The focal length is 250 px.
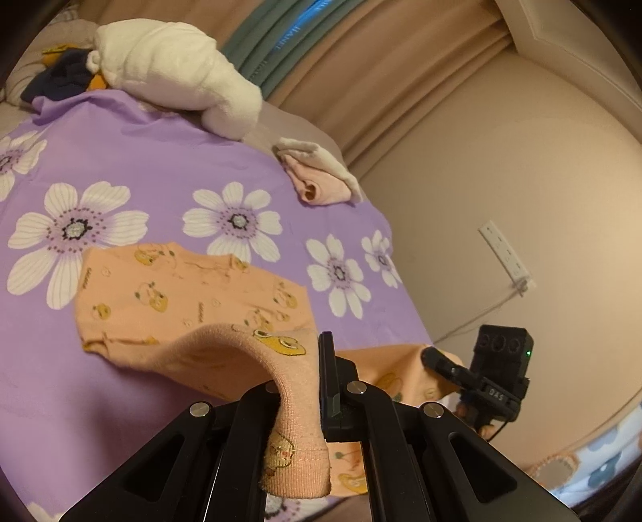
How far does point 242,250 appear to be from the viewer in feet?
1.521

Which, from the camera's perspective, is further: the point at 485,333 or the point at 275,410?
the point at 485,333

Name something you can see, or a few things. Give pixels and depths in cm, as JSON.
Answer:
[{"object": "purple flowered bedsheet", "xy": [133, 169], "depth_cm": 35.4}, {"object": "orange shirt", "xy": [193, 297], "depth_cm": 31.9}, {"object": "rolled pink cloth", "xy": [321, 181], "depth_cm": 67.2}, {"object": "wall socket", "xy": [506, 257], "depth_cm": 94.5}]

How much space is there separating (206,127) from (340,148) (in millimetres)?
1183

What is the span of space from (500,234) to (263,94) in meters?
1.416

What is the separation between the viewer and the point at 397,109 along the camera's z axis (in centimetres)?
130.5

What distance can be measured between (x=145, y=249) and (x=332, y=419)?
35.8 centimetres

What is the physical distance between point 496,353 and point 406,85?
1.638 metres

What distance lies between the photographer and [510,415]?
174mm

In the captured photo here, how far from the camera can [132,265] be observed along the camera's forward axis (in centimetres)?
26.7

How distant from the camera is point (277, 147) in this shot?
2.442 feet

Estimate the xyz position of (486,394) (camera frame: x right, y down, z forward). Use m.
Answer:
(0.161, 0.115, 0.179)

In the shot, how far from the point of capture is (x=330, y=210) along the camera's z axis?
29.78 inches

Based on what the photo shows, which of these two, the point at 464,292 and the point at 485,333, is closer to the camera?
the point at 485,333

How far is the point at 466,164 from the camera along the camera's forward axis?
1.148m

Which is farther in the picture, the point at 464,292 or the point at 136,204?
the point at 464,292

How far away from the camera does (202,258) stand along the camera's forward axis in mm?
374

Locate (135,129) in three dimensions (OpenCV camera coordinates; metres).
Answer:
(-0.413, -0.327, 0.362)
